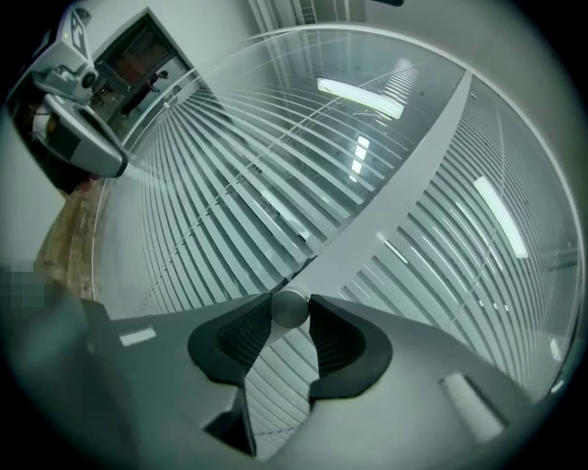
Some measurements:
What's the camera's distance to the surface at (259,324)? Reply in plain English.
Somewhere near 3.6 inches.
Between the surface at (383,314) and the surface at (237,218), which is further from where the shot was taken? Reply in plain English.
The surface at (237,218), by depth.
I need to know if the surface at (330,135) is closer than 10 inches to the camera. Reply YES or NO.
YES
